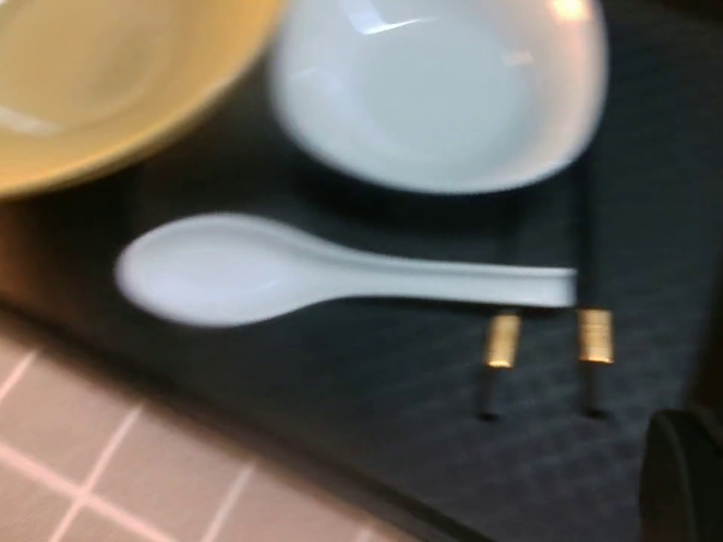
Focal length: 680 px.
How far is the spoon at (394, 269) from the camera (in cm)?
27.0
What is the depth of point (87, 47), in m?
0.308
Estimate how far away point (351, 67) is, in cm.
30.3
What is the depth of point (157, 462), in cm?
24.7
